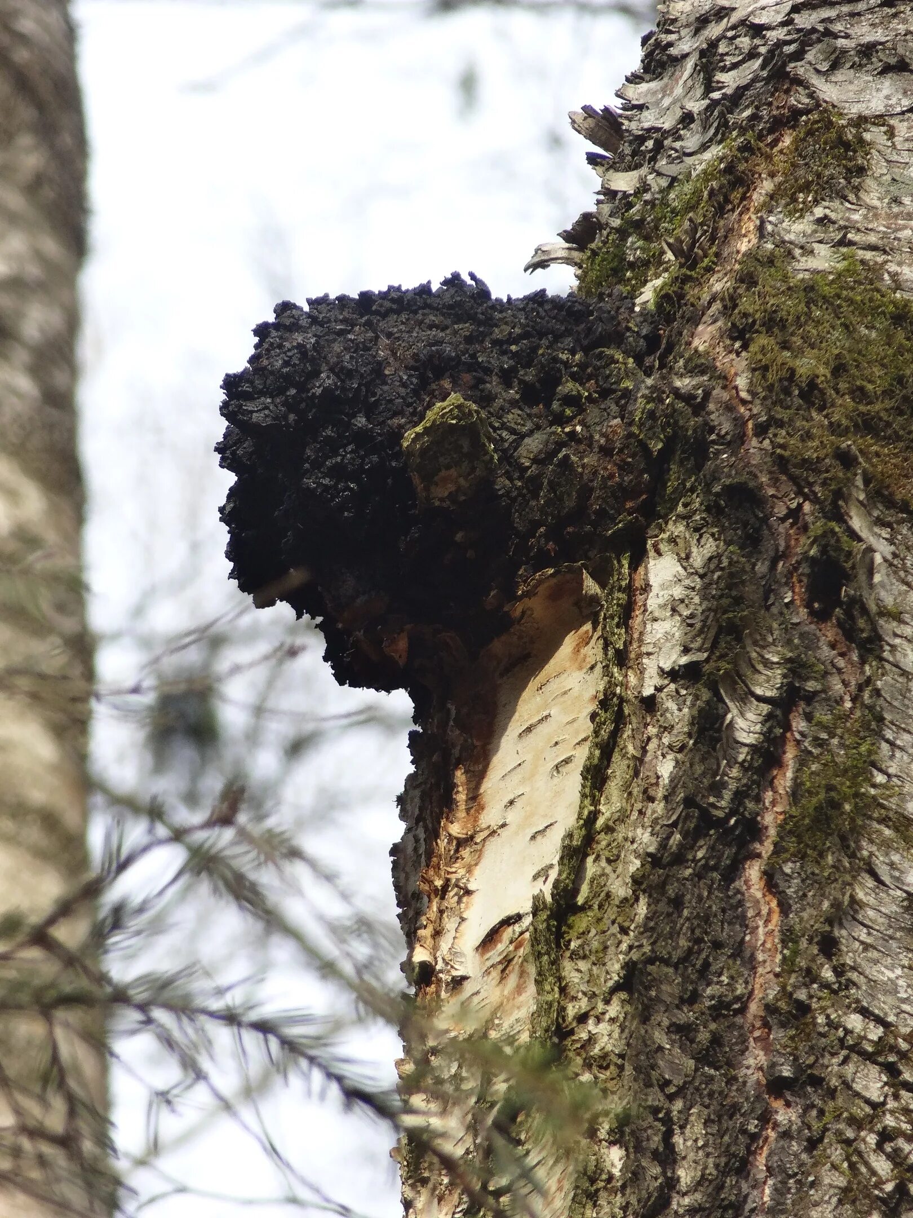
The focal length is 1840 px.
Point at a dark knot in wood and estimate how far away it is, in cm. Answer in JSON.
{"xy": [430, 462], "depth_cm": 101.3}
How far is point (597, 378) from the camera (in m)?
1.040
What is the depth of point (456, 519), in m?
1.030
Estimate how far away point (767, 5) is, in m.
1.132
